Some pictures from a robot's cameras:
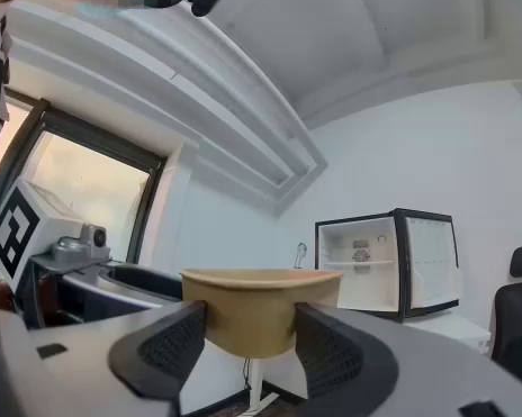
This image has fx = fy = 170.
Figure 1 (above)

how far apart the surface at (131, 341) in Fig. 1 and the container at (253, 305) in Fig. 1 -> 5.6 cm
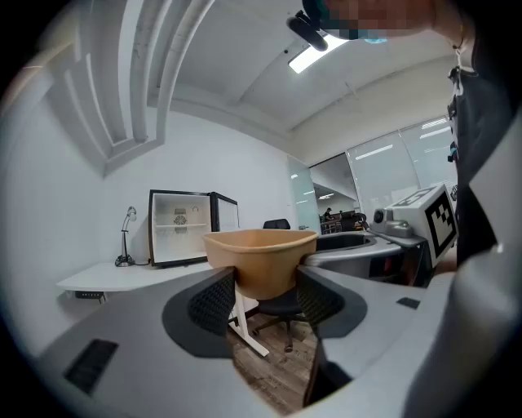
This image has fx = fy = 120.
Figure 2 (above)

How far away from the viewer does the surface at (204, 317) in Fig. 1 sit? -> 8.5 cm
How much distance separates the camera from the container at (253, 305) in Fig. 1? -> 7.7 cm
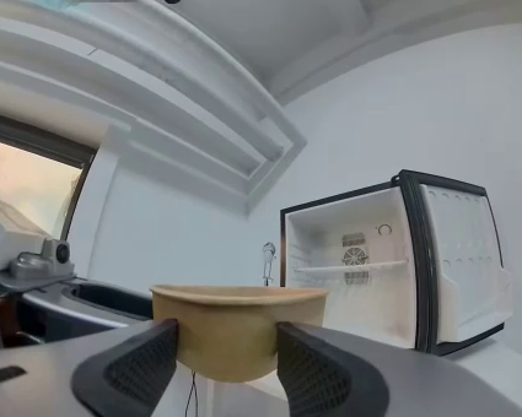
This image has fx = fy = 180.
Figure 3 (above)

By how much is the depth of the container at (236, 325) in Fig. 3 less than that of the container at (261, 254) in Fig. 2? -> 2.5 cm
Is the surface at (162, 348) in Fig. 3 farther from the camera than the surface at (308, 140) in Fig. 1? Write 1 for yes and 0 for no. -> 0
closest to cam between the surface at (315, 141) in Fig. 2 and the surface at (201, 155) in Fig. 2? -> the surface at (201, 155) in Fig. 2
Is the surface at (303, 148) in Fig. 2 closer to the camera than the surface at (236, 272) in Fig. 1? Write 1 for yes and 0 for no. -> 0
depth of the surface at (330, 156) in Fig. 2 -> 225.6 cm
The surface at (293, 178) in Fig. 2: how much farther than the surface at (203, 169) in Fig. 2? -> 110.7 cm
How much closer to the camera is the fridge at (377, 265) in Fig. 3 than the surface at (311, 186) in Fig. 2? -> 220.4 cm
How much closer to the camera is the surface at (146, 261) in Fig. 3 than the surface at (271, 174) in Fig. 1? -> 86.1 cm
